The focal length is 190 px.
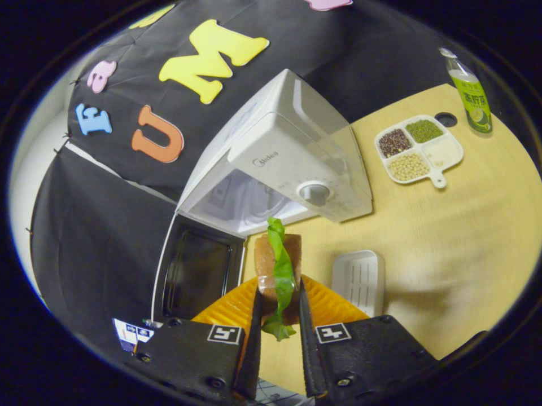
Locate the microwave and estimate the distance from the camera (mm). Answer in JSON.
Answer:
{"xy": [300, 163], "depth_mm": 197}

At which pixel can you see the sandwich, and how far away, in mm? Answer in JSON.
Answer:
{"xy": [278, 265], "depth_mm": 111}

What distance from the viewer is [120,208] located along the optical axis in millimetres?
856

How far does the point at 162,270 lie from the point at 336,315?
432 millimetres

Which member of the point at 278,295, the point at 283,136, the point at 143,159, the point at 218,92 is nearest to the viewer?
the point at 278,295

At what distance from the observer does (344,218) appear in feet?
0.99

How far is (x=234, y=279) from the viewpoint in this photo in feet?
1.52

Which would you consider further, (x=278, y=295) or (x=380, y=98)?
(x=380, y=98)

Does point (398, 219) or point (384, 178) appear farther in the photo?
point (384, 178)

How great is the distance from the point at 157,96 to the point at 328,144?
2.447 ft

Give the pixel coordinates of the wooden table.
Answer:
(475, 225)

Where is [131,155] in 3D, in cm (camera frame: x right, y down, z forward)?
(-85.9, -33.6, 83.2)

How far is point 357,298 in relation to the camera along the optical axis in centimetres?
21.5

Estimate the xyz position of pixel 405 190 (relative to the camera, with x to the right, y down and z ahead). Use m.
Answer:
(0.231, -0.027, 0.248)

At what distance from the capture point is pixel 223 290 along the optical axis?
435 millimetres

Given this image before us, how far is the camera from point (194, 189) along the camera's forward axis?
33.0 cm

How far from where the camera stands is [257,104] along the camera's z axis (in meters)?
0.24

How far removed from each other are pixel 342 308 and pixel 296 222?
1.162 ft

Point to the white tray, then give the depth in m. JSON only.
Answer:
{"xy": [359, 279], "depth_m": 0.229}

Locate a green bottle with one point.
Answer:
(471, 96)

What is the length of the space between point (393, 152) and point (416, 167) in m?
0.07

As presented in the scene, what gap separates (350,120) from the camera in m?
0.53
